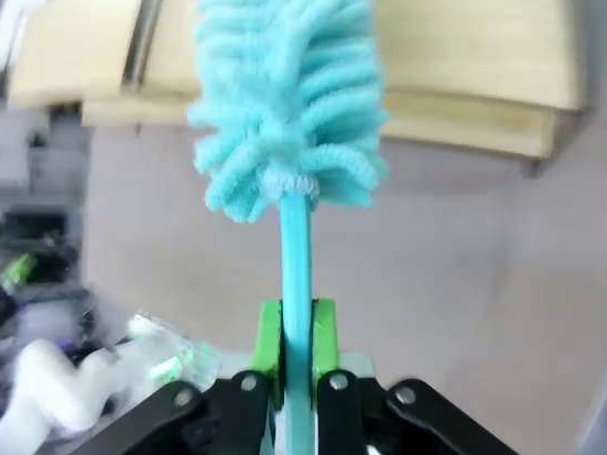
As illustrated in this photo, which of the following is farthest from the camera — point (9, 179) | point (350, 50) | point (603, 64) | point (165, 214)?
point (9, 179)

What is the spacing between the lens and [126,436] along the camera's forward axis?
0.084 meters

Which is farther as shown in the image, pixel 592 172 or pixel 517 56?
pixel 592 172

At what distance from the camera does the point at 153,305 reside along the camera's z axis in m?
0.854

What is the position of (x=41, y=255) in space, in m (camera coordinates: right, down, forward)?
(-1.620, 0.176, 2.083)

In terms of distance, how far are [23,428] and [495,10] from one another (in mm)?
1057

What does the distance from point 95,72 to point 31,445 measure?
81.8 cm

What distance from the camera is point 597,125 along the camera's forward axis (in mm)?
459

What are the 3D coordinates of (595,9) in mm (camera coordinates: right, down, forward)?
(470, -344, 438)

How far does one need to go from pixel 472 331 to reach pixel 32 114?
10.733 ft

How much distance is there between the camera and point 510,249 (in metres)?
0.530

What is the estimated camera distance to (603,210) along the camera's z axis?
46.2 cm

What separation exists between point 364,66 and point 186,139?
721 millimetres

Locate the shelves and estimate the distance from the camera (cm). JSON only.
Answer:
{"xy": [469, 40], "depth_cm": 23.8}

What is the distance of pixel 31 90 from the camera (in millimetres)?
510

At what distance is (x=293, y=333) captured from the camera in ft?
0.462

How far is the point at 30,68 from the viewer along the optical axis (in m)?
0.518

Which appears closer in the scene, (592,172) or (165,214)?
(592,172)
